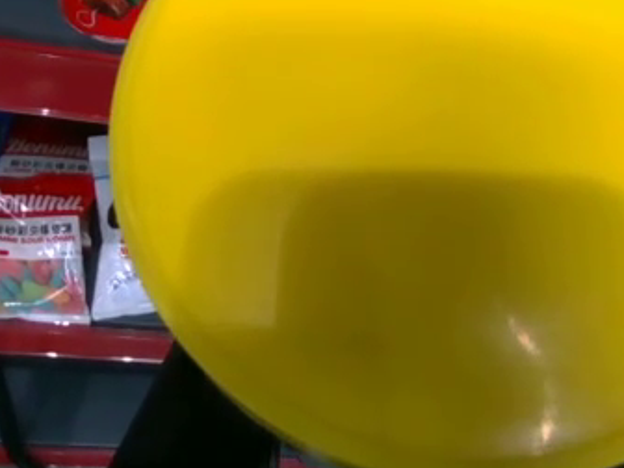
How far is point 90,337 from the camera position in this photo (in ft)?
2.28

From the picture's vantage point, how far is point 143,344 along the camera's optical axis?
0.71 m

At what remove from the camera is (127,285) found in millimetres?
704

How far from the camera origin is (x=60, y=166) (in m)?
0.75

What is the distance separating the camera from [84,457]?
3.298ft

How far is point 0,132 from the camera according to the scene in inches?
30.31

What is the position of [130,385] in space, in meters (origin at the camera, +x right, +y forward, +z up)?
(-0.301, 1.051, -0.256)

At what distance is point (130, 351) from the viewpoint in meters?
0.71

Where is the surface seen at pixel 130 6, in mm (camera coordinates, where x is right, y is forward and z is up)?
(-93, 319, 118)

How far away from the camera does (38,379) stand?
1.03 m

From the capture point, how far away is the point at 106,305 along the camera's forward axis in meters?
0.70
